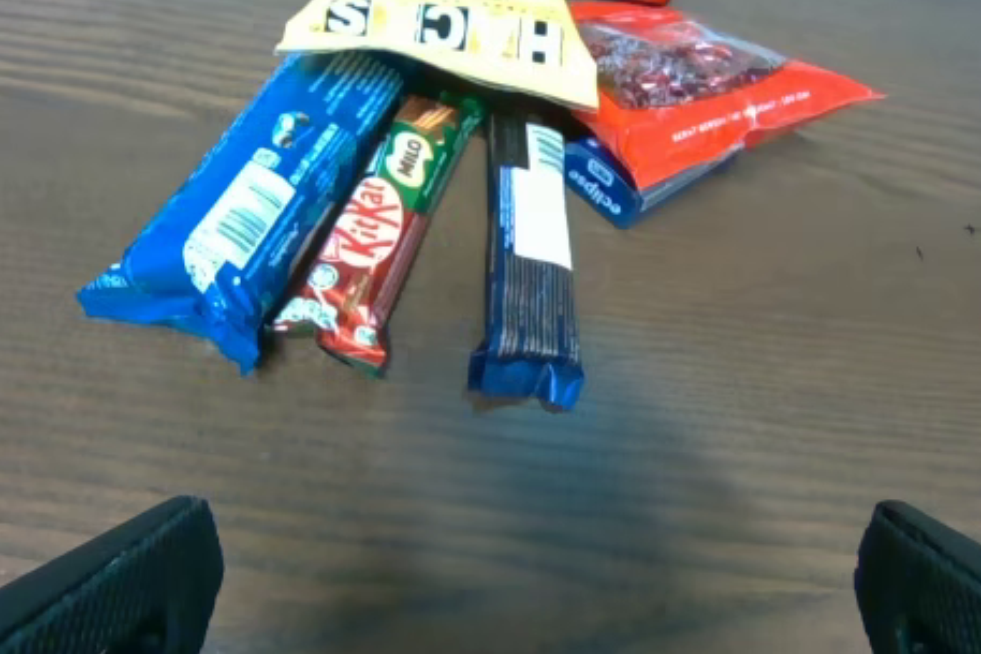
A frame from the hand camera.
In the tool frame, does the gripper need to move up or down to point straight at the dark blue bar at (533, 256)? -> Down.
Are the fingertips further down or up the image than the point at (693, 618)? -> Up.
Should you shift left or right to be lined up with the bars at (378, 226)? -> Left.
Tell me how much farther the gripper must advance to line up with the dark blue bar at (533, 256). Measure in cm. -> 15.3cm.
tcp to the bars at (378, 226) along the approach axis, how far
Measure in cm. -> 15.3cm.
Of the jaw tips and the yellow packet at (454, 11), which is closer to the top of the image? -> The yellow packet at (454, 11).
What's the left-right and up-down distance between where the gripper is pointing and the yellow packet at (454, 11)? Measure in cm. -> 3.0cm to the left; 5.1cm up.
